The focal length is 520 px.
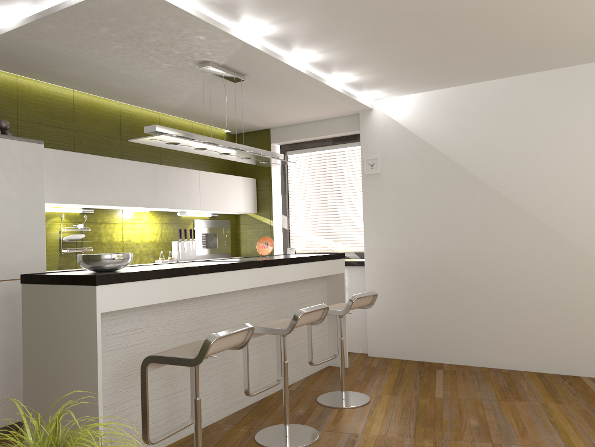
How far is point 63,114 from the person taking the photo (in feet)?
14.9

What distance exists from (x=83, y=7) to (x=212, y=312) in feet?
6.95

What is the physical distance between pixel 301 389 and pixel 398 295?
5.14 ft

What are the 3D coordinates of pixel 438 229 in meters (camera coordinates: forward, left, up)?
(5.20, -1.42, -0.06)

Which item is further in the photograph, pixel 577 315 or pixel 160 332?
pixel 577 315

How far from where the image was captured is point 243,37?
3.57 metres

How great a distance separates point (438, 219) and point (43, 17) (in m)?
3.82

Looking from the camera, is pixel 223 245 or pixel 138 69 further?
pixel 223 245

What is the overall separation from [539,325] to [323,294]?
202 cm

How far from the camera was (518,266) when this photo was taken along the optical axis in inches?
190

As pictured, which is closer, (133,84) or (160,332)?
(160,332)

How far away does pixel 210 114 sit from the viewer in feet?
18.3

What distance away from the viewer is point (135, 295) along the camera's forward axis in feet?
9.36

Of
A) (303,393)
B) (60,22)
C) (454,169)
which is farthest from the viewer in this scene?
(454,169)

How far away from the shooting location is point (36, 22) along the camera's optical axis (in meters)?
3.17

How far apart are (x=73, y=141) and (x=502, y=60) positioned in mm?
3823

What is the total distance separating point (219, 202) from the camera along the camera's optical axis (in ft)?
19.1

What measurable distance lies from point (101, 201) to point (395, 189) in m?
2.90

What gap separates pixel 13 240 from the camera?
12.0 feet

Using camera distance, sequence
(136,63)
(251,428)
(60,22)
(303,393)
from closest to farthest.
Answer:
(60,22) < (251,428) < (136,63) < (303,393)

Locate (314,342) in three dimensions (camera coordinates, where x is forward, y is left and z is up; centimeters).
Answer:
(497, -16, -115)

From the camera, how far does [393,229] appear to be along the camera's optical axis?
545 centimetres

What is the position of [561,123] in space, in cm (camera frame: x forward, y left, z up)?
(465, -238, 90)
